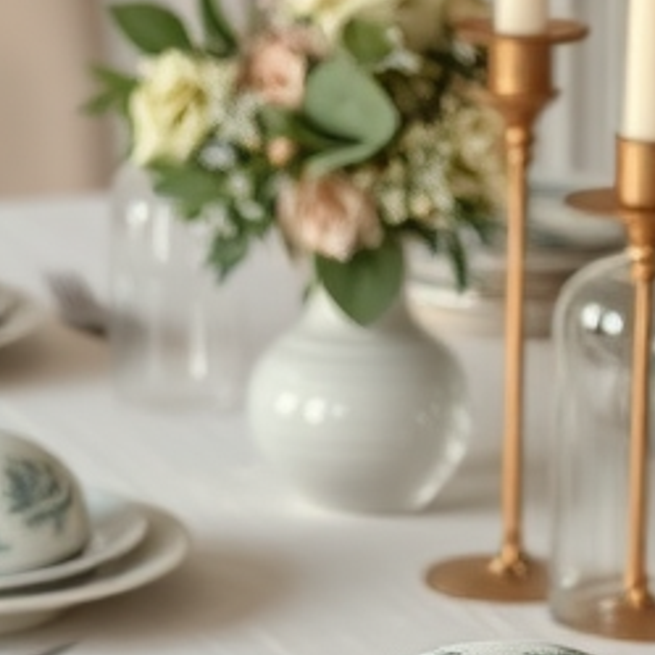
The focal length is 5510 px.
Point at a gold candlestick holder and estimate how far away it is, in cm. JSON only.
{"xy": [519, 114], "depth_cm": 237.9}
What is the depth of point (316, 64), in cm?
243.7
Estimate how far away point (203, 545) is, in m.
2.504
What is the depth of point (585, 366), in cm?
237.4
